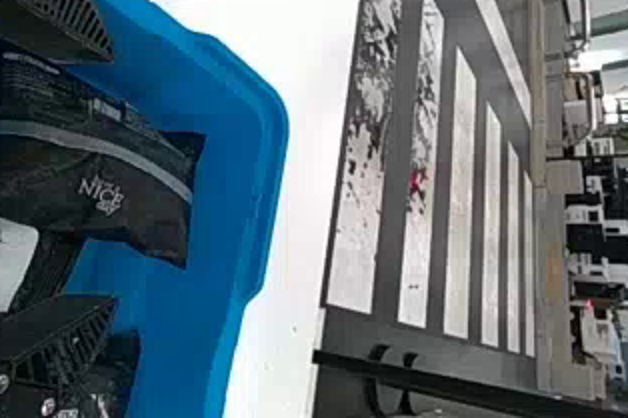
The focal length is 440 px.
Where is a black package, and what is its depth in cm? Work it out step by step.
Pixel: (55, 161)
Edges: (48, 229), (82, 83)
Size in pixels = sqrt((82 - 48)**2 + (229 - 83)**2) = 150 px
Real size ~ 7.0 cm
Distance from the camera = focal length * real size / size in pixels = 440 * 7.0 / 150 = 20.5 cm
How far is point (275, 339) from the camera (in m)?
0.358
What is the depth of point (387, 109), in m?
2.399
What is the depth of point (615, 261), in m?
6.014
